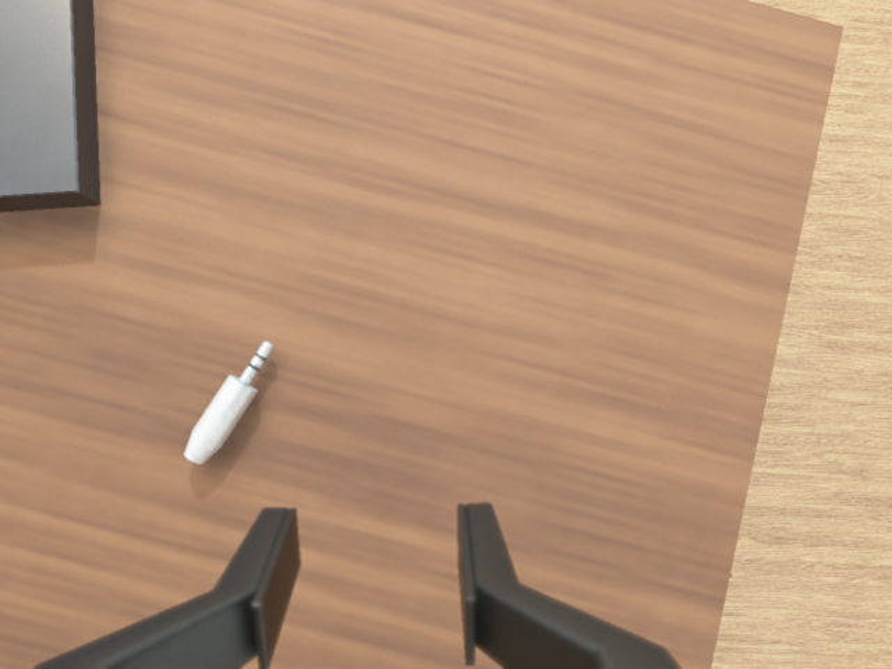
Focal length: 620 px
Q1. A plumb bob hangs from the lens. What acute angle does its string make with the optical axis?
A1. 6°

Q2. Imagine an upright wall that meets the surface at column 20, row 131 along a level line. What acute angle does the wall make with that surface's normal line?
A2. 0°

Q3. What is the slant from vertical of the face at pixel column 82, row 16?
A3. 0°

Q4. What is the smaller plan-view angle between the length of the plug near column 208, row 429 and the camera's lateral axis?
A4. 58°

